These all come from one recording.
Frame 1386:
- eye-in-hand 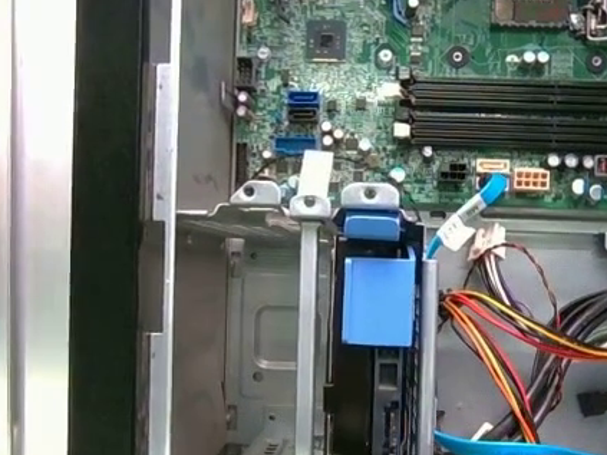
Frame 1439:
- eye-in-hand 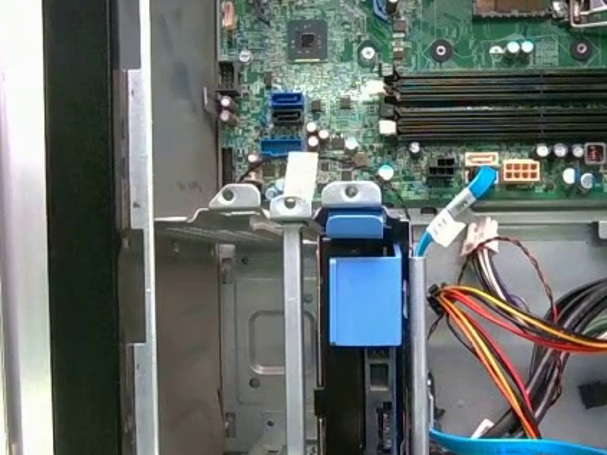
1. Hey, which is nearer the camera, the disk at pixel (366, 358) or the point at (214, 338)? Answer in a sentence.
It looks like the disk at pixel (366, 358) is nearer.
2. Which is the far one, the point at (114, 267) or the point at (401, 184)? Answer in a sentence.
The point at (401, 184) is further.
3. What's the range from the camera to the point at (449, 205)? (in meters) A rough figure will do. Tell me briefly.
Around 0.25 m.
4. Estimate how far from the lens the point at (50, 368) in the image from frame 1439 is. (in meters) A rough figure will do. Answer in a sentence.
Its depth is about 0.16 m.
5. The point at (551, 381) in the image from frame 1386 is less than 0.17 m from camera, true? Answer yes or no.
No.
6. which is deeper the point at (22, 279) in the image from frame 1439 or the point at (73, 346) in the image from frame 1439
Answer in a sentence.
The point at (22, 279) in the image from frame 1439 is farther.
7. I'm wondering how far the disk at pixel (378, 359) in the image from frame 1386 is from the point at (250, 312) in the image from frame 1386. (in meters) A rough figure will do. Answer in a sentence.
The distance is about 0.17 m.
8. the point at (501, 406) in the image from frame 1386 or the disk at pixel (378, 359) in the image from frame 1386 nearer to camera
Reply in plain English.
The disk at pixel (378, 359) in the image from frame 1386, I think.
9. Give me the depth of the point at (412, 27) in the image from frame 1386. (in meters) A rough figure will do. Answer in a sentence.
Its depth is about 0.31 m.
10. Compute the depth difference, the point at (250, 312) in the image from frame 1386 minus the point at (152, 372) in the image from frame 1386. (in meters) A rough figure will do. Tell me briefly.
by 0.16 m
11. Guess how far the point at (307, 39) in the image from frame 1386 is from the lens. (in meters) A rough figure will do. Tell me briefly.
Approximately 0.32 m.
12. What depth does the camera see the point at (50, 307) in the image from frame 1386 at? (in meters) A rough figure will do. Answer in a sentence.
Its depth is about 0.35 m.
